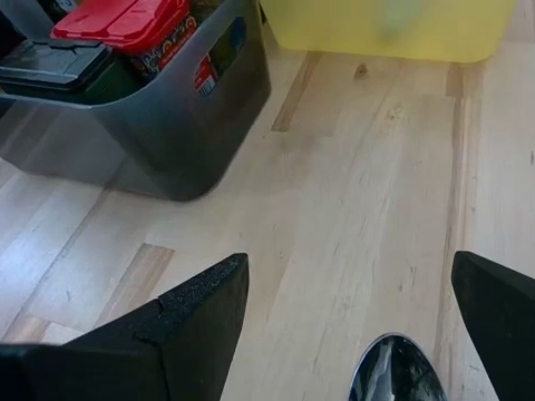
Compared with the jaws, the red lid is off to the left.
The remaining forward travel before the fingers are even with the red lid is 97 mm.
